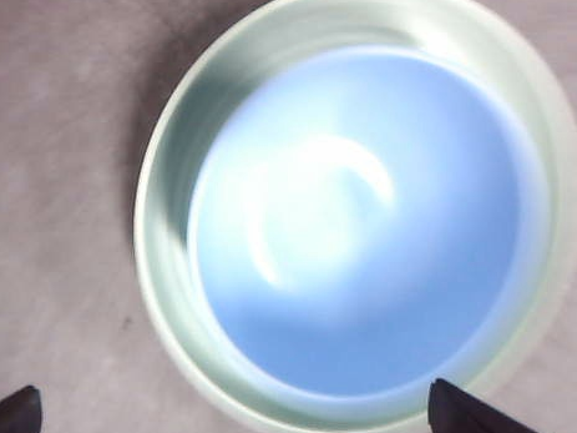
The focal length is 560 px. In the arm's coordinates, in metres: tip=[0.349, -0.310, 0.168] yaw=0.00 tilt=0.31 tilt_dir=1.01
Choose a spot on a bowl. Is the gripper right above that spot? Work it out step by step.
Bowl: at (386, 275)
Where the gripper would land: (191, 300)
Error right in the image ≈ 0.091 m
Error up in the image ≈ 0.009 m
Image right, in the arm's axes = (cos(yaw), sin(yaw)) = (cos(0.00), sin(0.00)) = (1.000, 0.000)
Image up, in the arm's axes = (-sin(yaw), cos(yaw)) = (0.000, 1.000)
Move = error right × image right + error up × image up = 0.091 × (1.000, 0.000) + 0.009 × (0.000, 1.000) = (0.091, 0.009) m
Target = tip + move = (0.349, -0.310) + (0.091, 0.009) = (0.440, -0.301) m
Distance to move = √(0.091² + 0.009²) = 0.091 m
Lined up (within 0.02 m)? 0.091 ≥ 0.02, so no
